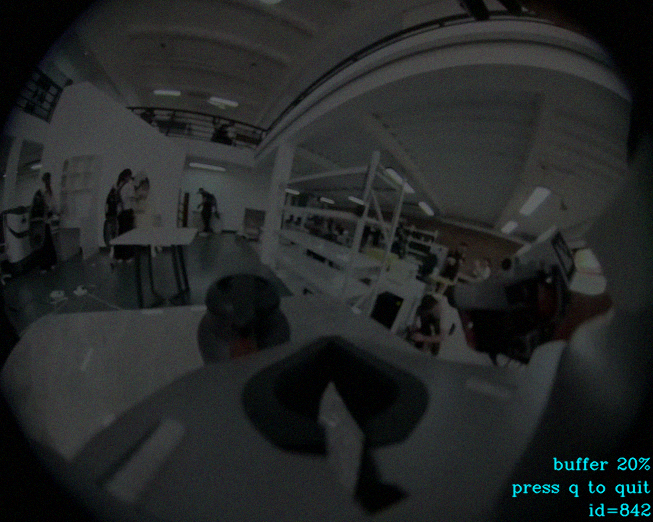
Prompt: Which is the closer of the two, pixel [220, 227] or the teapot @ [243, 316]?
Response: The teapot @ [243, 316].

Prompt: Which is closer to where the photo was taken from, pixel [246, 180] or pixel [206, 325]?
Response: Pixel [206, 325].

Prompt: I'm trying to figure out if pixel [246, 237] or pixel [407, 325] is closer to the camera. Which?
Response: Pixel [407, 325].

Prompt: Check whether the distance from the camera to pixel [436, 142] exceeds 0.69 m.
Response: Yes.

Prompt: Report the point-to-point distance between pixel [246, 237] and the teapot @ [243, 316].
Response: About 5.01 m.

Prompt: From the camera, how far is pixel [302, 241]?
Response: About 1.98 m.

